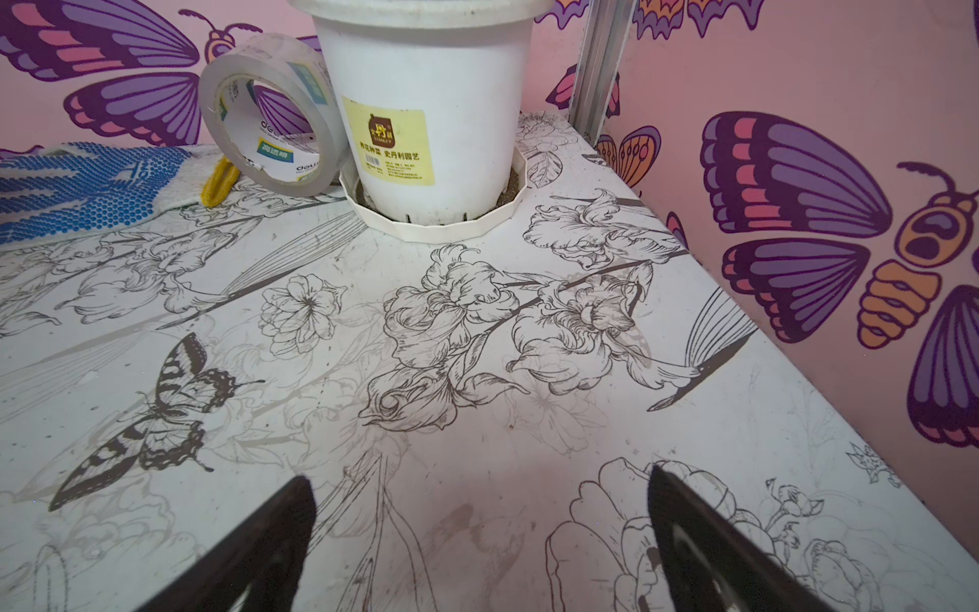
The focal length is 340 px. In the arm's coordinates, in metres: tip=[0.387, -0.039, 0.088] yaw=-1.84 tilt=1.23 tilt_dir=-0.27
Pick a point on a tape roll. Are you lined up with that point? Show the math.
Tape roll: pixel (290, 162)
Spot straight below the gripper: (481, 554)
Error right in the image ≈ -0.176 m
Error up in the image ≈ 0.270 m
Image right, in the arm's axes = (cos(yaw), sin(yaw)) = (cos(-1.84), sin(-1.84)) = (-0.266, -0.964)
Image up, in the arm's axes = (-sin(yaw), cos(yaw)) = (0.964, -0.266)
Move = error right × image right + error up × image up = -0.176 × (-0.266, -0.964) + 0.270 × (0.964, -0.266) = (0.307, 0.098) m
Goal = tip + move = (0.387, -0.039) + (0.307, 0.098) = (0.694, 0.059) m
Length of the move = √(0.307² + 0.098²) = 0.322 m
Lined up (within 0.02 m)? 0.322 ≥ 0.02, so no
